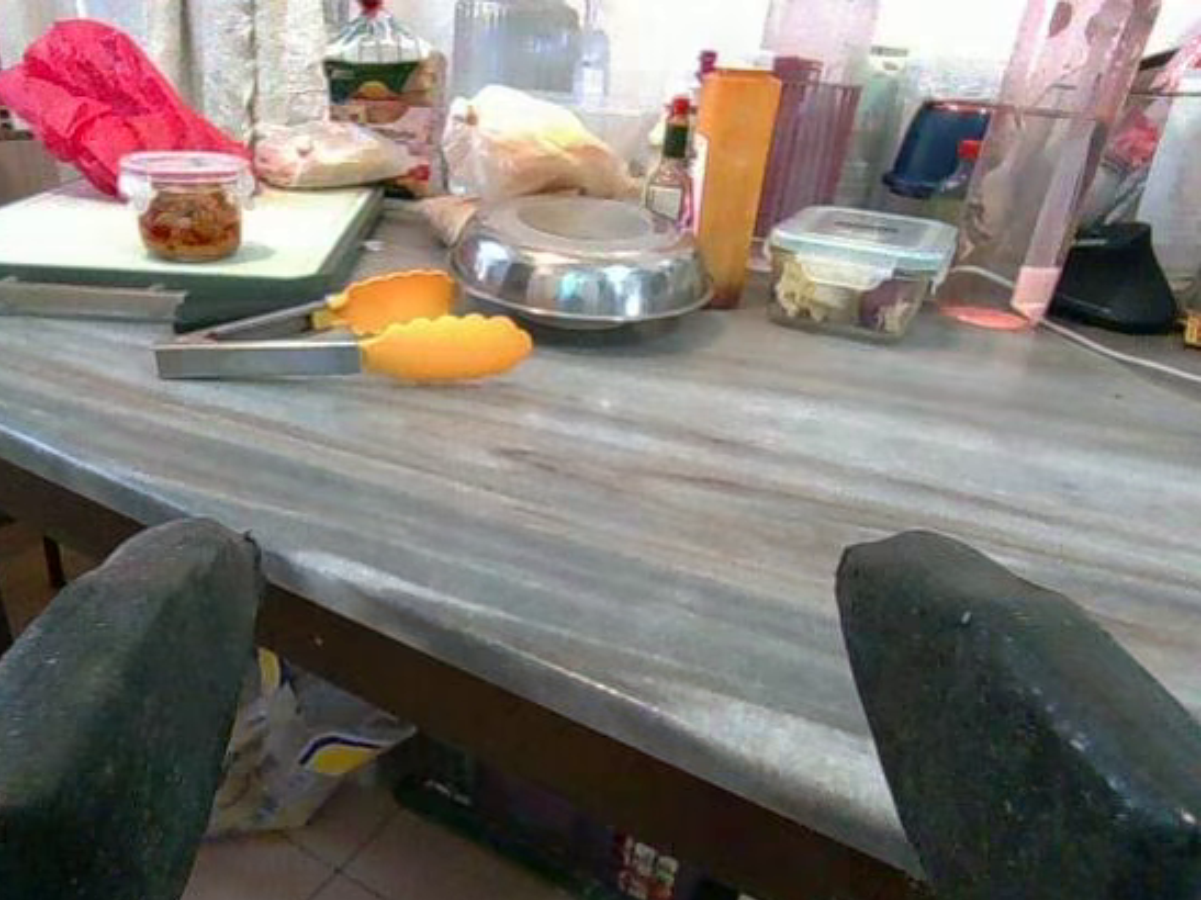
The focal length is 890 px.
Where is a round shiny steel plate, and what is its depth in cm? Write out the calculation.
Position in the image: (565, 262)
Endpoints: (451, 262), (701, 262)
Size in the image = 701 - 451 = 250 px
Physical size ≈ 15.2 cm
Distance from the camera = focal length · physical size / size in the image = 890 · 15.2 / 250 = 54.1 cm
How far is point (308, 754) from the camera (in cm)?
92.6
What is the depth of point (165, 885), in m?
0.08
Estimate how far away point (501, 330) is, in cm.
44.6
